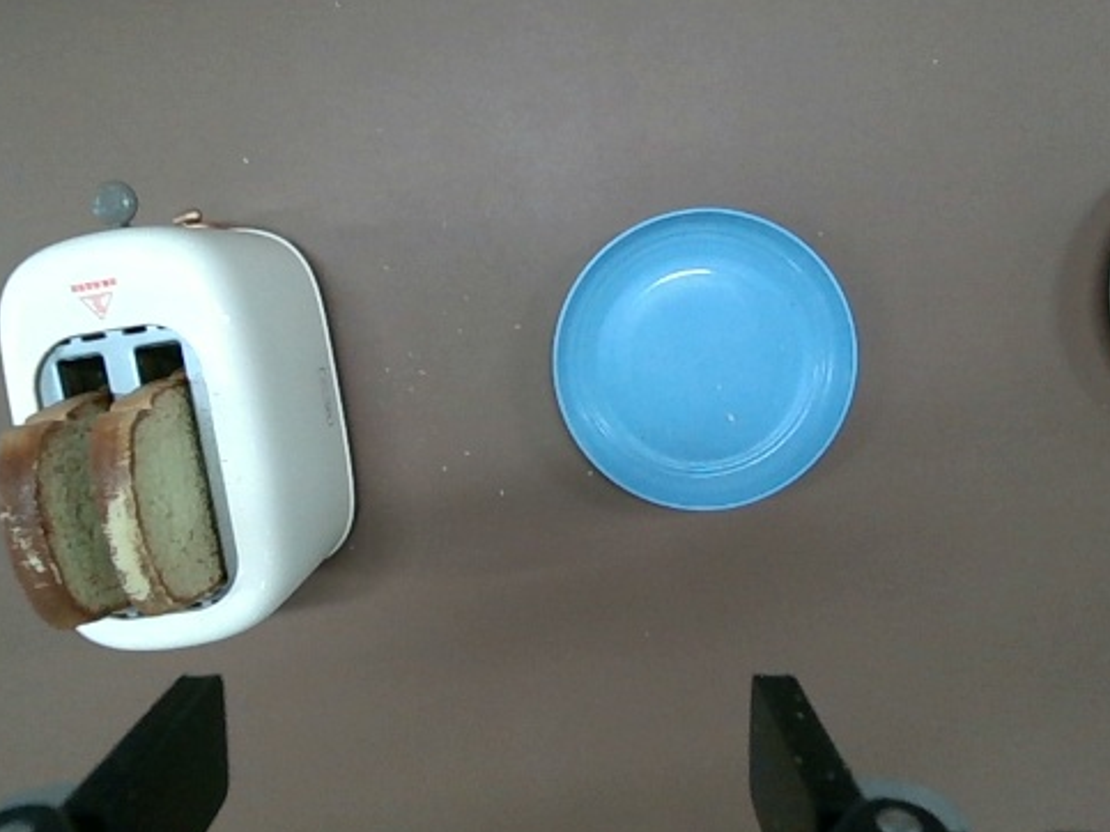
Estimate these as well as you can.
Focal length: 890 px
Which image half, right or left, should the arm drop a lid in so it is on the other side from the white toaster? -> Right
Looking at a transparency of this image from the side where it reads correctly, is the white toaster to the right or left? -> Left
